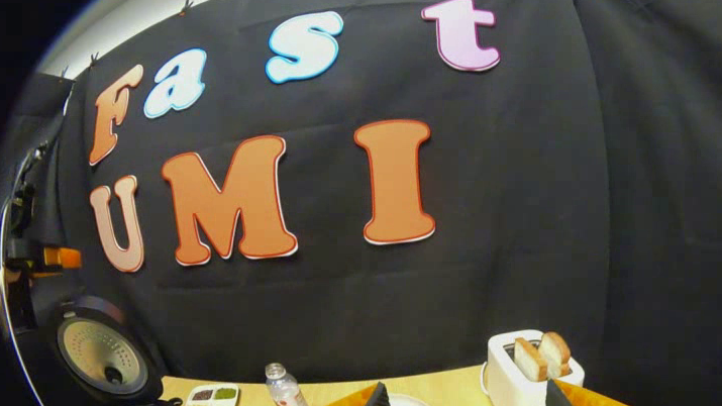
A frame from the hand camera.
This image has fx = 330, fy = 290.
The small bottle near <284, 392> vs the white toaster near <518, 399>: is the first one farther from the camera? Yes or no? yes
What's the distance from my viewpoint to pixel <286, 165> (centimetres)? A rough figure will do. approximately 74 centimetres
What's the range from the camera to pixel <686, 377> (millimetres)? approximately 329 millimetres
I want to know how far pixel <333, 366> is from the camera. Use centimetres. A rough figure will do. approximately 75 centimetres
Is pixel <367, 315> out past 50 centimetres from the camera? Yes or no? yes
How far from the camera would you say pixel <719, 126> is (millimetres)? approximately 324 millimetres
